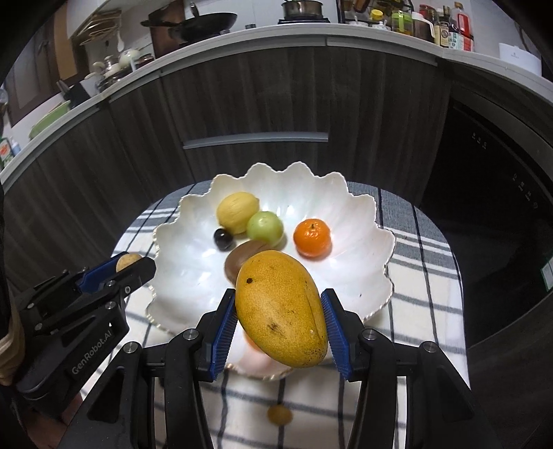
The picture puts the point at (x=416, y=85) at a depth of 42.8 centimeters.
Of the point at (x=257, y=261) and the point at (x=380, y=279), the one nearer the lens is the point at (x=257, y=261).
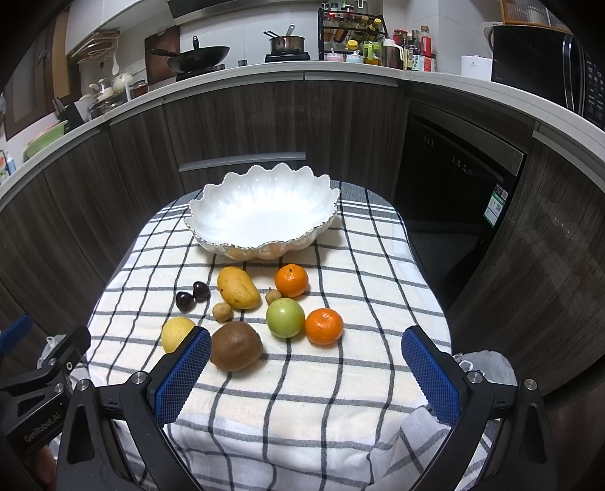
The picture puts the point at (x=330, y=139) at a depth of 84.1 centimeters.
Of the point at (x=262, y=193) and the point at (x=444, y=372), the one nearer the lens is the point at (x=444, y=372).
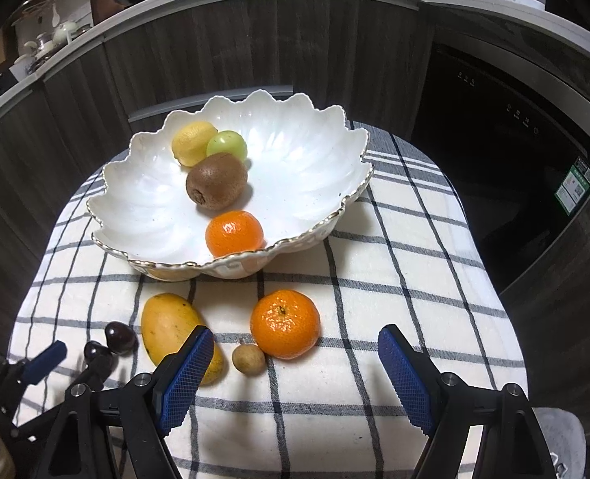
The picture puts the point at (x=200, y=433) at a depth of 12.5 centimeters.
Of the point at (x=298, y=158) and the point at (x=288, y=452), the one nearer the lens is the point at (x=288, y=452).
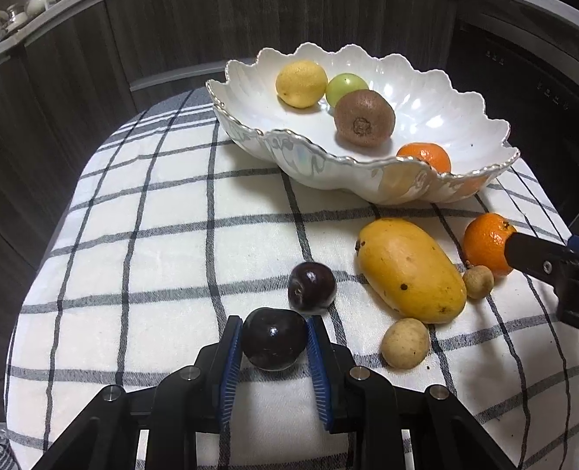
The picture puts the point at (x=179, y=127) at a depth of 28.0 centimeters.
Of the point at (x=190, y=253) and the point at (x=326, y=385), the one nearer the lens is the point at (x=326, y=385).
